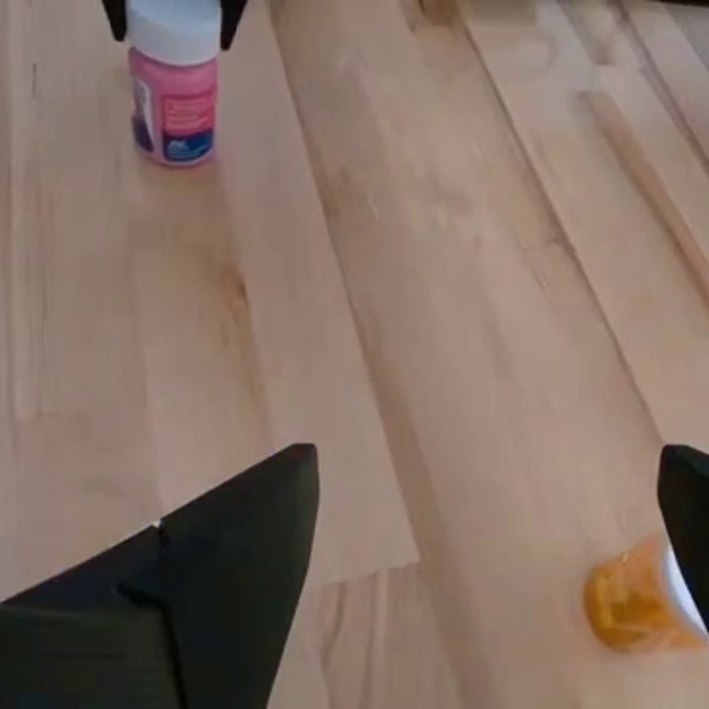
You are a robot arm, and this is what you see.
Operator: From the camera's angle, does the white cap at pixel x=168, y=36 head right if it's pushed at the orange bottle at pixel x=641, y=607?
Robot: yes
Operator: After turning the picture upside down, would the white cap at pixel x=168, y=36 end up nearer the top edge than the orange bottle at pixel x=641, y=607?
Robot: no
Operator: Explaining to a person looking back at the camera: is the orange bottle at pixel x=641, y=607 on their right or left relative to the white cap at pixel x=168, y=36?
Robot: left
